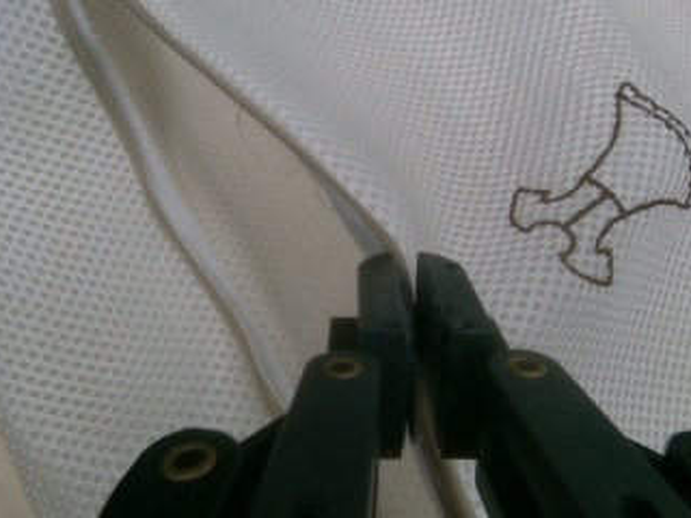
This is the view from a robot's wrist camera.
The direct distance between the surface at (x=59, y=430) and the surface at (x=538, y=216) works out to 16 cm.
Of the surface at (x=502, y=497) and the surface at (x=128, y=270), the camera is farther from the surface at (x=128, y=270).
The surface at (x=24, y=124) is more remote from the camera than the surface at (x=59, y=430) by 2 cm.
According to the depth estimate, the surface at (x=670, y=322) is 18 cm from the camera.
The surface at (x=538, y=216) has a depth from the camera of 18 cm.
